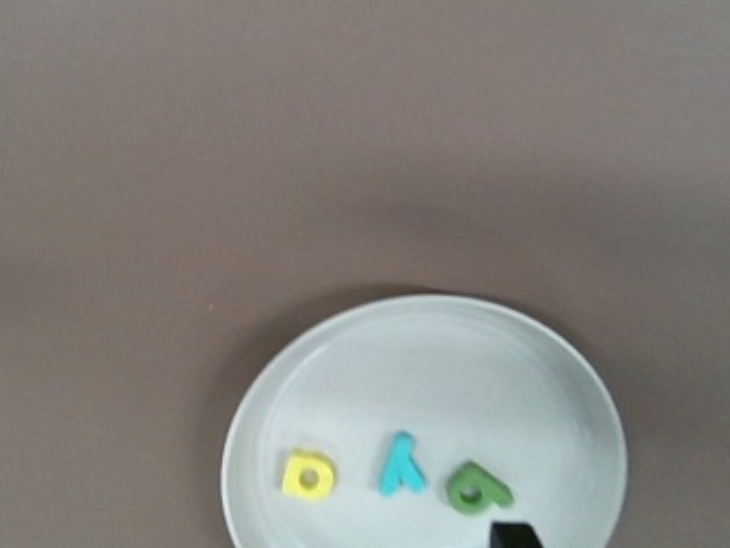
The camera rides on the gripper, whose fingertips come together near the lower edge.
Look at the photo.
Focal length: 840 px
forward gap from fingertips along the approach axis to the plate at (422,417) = 10 in
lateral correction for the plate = right
